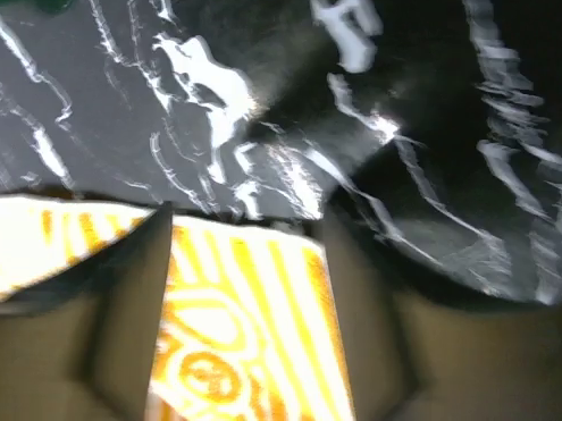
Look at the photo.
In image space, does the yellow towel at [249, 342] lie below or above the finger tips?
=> below
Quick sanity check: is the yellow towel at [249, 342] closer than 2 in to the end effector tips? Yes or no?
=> no
